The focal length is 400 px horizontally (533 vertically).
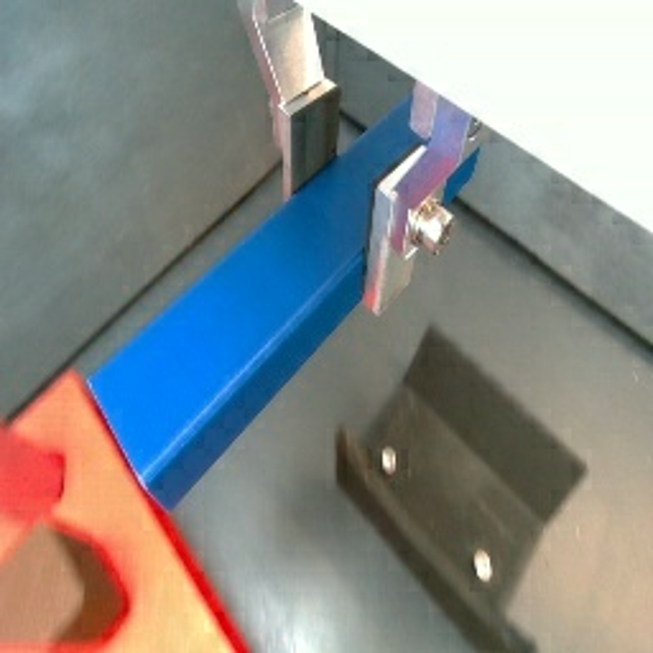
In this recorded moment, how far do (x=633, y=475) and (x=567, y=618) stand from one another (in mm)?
94

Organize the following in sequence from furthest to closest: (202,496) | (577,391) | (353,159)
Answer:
(577,391) → (202,496) → (353,159)

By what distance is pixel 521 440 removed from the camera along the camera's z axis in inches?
10.37

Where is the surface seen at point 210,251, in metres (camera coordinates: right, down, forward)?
(-0.101, -0.054, 0.371)

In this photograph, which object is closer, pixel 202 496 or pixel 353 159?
pixel 353 159

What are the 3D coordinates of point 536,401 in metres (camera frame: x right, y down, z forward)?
(0.167, 0.042, 0.304)

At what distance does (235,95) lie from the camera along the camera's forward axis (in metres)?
0.37

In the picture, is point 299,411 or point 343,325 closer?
point 299,411

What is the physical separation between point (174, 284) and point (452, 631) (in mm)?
296

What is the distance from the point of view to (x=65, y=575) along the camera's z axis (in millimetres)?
175

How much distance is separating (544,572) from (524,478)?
0.151ft

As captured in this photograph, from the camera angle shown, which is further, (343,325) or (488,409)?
(343,325)

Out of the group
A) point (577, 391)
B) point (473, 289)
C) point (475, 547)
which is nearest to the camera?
point (475, 547)

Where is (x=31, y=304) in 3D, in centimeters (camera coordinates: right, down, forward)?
(-22.4, -1.4, 30.9)

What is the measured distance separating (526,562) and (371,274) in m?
0.21

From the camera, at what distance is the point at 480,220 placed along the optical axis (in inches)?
14.76

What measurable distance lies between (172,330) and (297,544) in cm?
18.4

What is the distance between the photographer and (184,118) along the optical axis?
13.87 inches

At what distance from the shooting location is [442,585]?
8.65 inches

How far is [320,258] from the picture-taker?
0.14 metres

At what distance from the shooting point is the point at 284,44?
0.416 ft

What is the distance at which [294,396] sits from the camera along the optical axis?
31.3 cm
